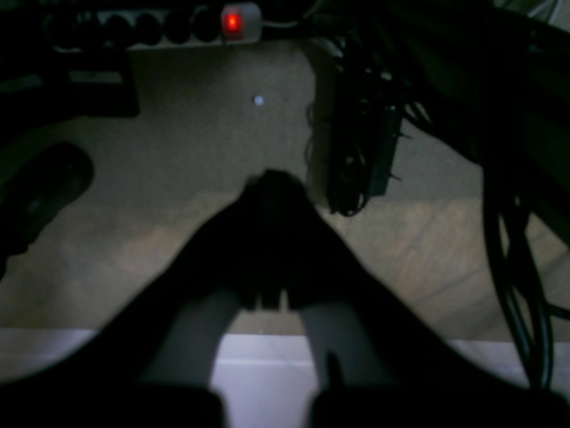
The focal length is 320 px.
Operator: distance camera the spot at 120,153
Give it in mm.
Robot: Around 629 mm
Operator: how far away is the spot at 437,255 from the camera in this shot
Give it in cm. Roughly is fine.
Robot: Around 85 cm
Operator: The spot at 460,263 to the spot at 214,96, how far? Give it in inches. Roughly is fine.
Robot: Around 29 in
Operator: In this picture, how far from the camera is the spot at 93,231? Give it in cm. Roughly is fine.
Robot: Around 75 cm
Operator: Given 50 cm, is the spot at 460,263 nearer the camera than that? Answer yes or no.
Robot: No
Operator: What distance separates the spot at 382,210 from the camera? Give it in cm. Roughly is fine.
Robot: Around 75 cm
